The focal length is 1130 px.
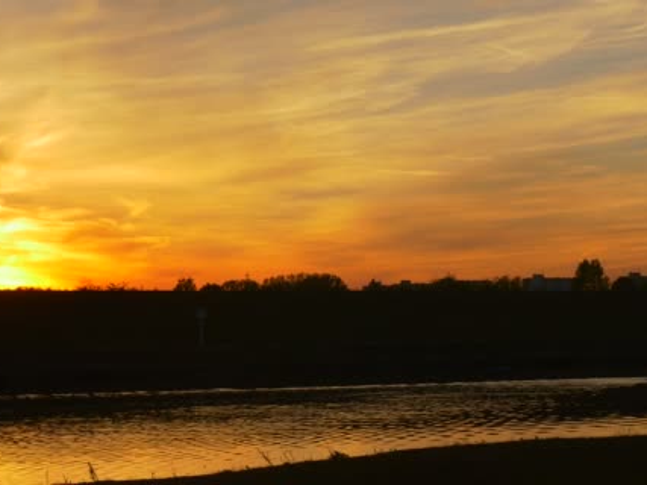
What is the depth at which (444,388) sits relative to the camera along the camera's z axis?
190 ft

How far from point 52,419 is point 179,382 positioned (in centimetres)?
1993

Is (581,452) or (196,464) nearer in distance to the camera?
(581,452)

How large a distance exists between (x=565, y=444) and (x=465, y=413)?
2321 centimetres

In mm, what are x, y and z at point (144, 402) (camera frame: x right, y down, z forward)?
(-8080, 7228, 50890)

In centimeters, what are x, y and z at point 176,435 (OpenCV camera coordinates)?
(-483, 635, 3701)

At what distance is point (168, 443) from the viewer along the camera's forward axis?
3497cm

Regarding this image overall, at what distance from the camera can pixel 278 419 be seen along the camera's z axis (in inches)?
1660

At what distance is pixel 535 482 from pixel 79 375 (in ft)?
177

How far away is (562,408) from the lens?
45.7 m

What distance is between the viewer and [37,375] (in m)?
67.6

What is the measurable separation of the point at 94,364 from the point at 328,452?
4454cm

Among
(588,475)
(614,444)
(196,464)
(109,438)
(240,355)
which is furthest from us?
(240,355)

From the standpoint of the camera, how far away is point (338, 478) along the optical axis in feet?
60.2

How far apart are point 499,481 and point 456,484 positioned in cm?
63

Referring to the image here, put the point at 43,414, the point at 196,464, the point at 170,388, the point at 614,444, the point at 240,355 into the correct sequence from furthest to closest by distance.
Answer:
the point at 240,355 → the point at 170,388 → the point at 43,414 → the point at 196,464 → the point at 614,444

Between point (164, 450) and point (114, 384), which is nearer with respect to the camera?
point (164, 450)

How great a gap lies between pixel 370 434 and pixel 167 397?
62.3ft

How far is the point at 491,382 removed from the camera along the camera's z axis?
6272cm

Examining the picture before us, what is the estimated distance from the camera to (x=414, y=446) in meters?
32.6

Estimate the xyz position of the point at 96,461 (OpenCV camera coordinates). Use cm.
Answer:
(-630, 607, 3117)

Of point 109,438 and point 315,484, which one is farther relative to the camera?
point 109,438

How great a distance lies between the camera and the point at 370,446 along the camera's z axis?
33019mm
